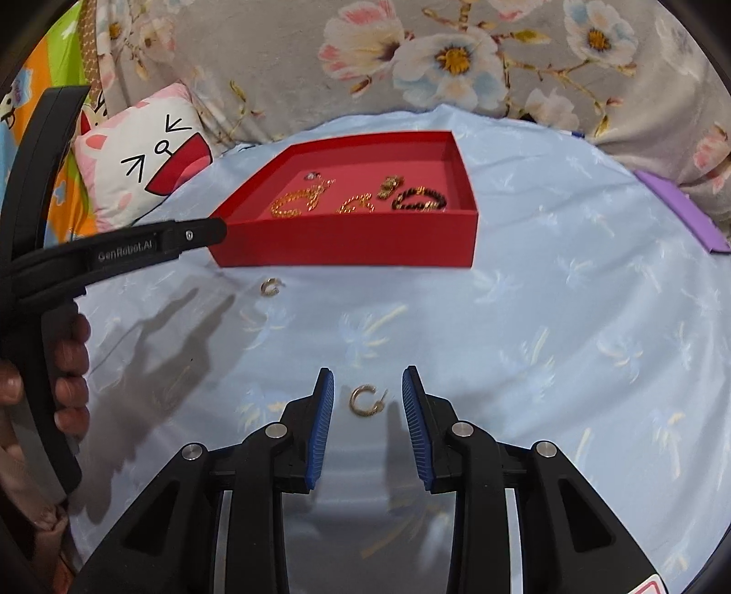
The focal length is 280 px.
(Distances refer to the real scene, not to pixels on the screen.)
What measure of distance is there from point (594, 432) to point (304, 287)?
0.736 feet

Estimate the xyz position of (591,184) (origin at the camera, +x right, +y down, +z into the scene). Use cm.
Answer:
(33.3, -18.3, 29.2)

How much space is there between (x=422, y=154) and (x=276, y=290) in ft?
0.945

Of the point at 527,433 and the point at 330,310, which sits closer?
the point at 527,433

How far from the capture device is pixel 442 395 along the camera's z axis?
0.145 m

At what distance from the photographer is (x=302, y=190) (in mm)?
353

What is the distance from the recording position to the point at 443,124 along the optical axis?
1.347ft

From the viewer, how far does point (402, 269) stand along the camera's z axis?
0.217 m

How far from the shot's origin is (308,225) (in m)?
0.202

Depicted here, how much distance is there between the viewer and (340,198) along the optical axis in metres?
0.316

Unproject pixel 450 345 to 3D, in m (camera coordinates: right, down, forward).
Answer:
(0.051, 0.023, 0.166)

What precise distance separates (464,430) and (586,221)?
301 mm

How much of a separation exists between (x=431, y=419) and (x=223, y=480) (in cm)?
6.7

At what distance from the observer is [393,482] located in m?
0.118

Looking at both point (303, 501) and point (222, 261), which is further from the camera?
point (222, 261)

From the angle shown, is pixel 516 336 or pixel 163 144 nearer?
pixel 516 336

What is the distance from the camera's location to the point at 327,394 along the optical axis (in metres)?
0.106

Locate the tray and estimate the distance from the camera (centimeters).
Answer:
[347,247], 21.3 centimeters
